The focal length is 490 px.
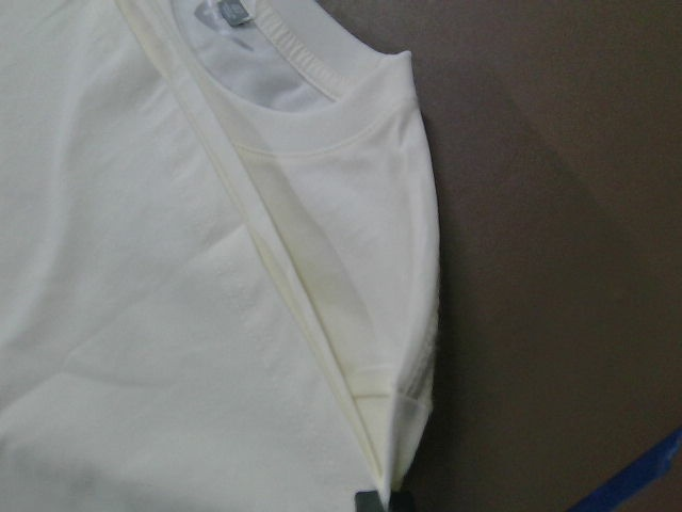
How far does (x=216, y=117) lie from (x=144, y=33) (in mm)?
60

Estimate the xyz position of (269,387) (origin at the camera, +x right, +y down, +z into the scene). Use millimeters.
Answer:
(-31, 57, 210)

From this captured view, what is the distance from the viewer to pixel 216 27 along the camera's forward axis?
0.789 feet

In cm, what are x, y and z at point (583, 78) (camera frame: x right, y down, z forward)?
(10.4, -7.6, 21.2)

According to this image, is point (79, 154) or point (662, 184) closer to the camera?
point (662, 184)

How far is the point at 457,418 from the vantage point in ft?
0.682

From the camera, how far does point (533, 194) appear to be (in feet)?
0.694

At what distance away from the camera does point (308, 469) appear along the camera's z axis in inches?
7.83

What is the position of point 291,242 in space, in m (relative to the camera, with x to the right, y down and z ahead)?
(-0.022, -0.005, 0.216)

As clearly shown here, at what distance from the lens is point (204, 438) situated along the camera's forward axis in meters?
0.216

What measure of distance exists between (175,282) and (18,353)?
0.089 meters

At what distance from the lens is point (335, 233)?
0.214 metres

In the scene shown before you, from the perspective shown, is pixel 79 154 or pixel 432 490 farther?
pixel 79 154

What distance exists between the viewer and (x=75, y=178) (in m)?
0.246

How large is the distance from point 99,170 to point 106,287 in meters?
0.058

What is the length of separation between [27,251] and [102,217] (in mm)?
44

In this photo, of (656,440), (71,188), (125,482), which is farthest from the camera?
(71,188)

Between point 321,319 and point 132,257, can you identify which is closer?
point 321,319

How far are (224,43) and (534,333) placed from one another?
19.6cm

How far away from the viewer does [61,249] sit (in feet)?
0.801

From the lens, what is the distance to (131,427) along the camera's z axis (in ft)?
0.749

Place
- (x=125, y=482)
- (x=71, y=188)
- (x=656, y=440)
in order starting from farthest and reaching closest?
(x=71, y=188) > (x=125, y=482) > (x=656, y=440)

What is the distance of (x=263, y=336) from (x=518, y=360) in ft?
0.357
